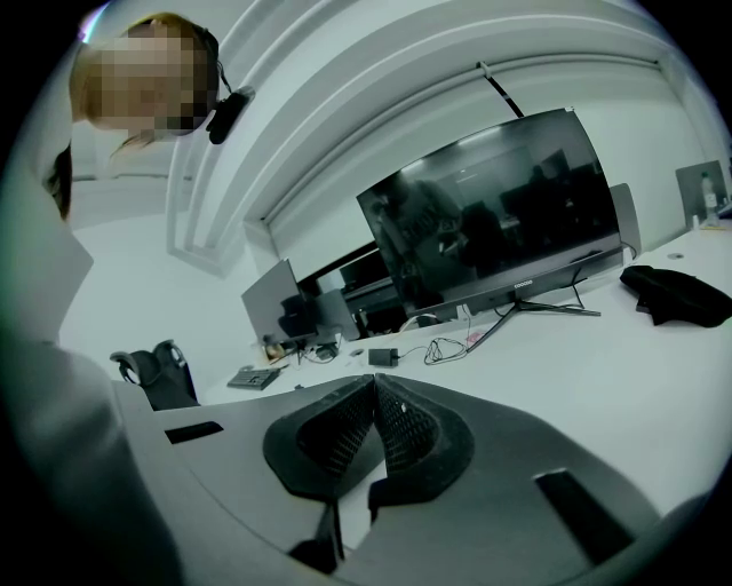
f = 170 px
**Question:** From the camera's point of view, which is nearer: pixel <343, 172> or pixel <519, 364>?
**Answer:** pixel <519, 364>

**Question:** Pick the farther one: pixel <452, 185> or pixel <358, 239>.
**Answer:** pixel <358, 239>

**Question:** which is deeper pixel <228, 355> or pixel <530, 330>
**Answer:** pixel <228, 355>

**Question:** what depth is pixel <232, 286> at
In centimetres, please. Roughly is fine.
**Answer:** approximately 137 centimeters

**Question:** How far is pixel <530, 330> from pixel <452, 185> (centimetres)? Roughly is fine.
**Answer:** approximately 37 centimeters

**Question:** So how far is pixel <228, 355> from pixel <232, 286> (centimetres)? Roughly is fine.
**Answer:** approximately 70 centimeters

